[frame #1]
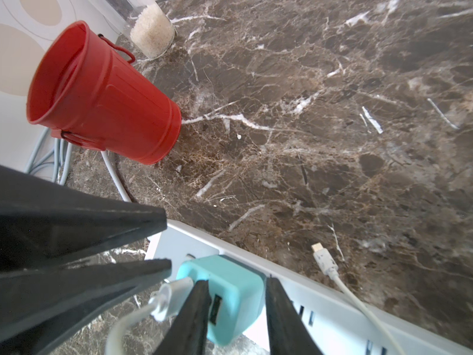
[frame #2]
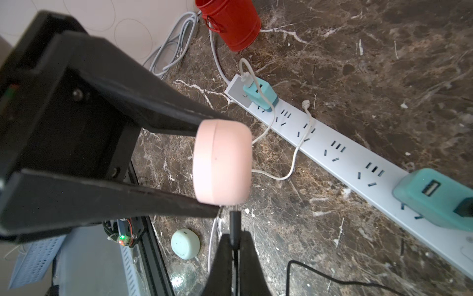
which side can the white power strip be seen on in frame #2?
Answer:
right
